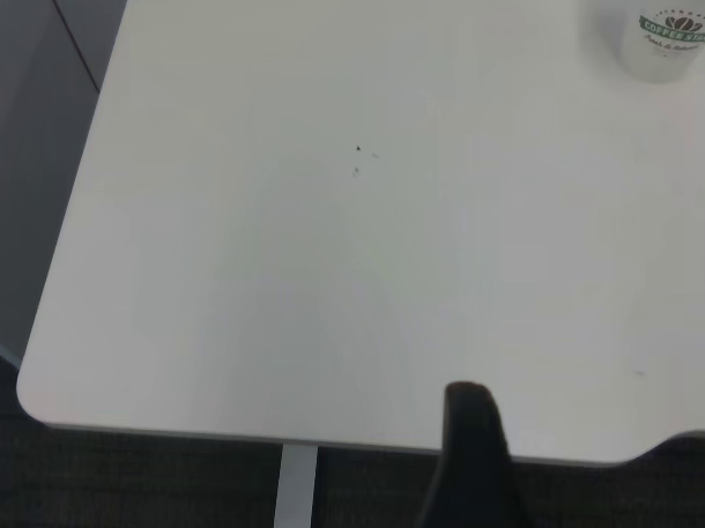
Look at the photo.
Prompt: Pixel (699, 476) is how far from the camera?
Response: 1193mm

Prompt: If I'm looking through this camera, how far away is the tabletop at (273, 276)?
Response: 511mm

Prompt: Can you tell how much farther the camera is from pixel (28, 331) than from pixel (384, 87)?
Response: 442mm

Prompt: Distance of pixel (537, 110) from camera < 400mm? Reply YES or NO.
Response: NO

